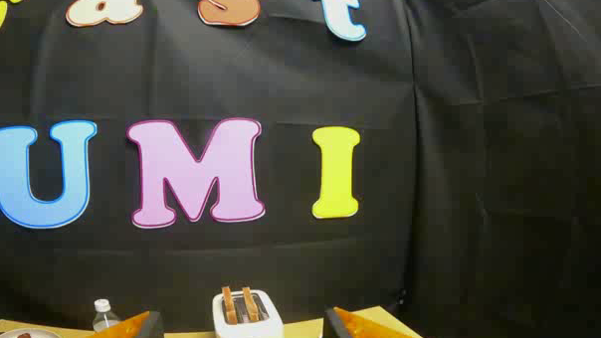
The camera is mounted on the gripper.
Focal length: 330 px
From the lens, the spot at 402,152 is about 1092 millimetres away.
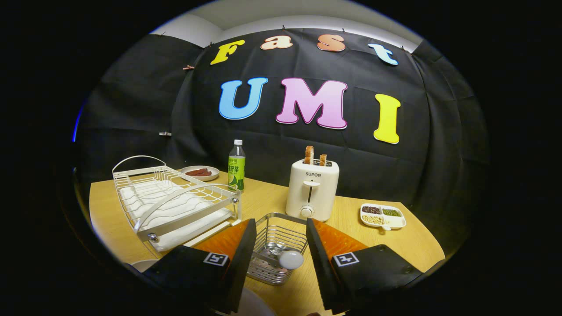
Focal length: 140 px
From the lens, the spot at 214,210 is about 235 millimetres away.
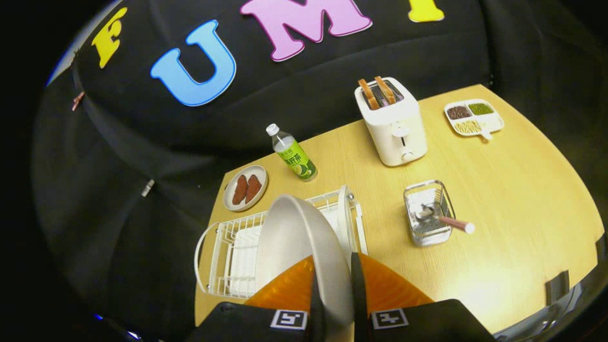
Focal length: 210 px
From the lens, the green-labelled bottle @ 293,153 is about 538 millimetres away.
